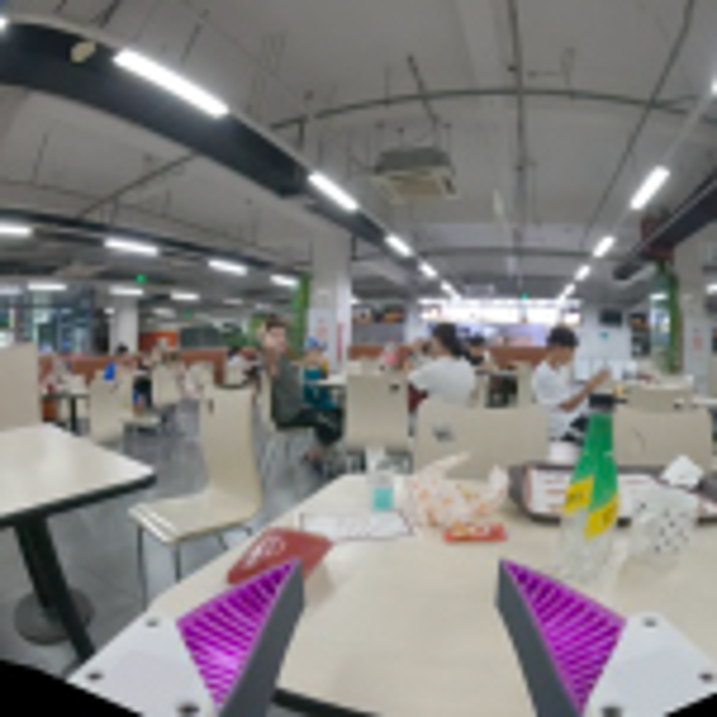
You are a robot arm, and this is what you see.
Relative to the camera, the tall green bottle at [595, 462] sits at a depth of 0.37 m.
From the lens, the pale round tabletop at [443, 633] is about 0.32 m away.
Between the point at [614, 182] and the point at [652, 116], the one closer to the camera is the point at [652, 116].
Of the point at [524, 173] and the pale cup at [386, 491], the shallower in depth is the pale cup at [386, 491].
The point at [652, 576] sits 0.35 m from the camera.
